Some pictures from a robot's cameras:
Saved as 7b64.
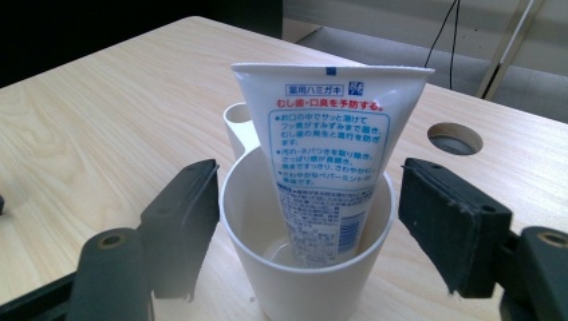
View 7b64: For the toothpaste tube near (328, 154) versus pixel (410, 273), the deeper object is pixel (410, 273).
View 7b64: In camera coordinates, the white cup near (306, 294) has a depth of 12 centimetres.
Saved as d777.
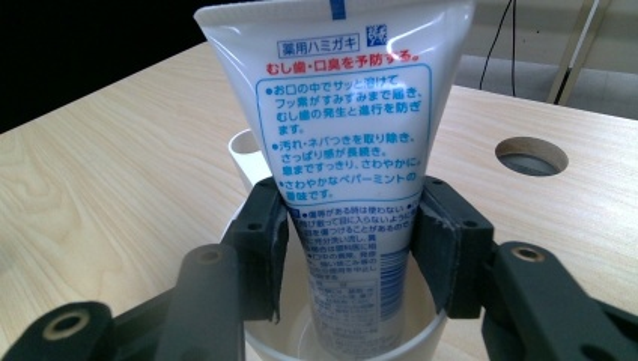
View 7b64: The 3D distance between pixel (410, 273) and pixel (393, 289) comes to 2 centimetres.
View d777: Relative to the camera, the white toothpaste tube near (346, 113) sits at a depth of 7 centimetres.
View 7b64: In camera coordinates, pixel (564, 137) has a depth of 28 centimetres.
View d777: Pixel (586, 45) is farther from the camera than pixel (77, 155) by 67 centimetres.
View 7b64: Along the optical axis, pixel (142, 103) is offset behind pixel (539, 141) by 10 centimetres.
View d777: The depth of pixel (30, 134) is 42 centimetres.
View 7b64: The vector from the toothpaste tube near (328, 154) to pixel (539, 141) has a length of 28 centimetres.
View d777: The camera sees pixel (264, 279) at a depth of 8 centimetres.
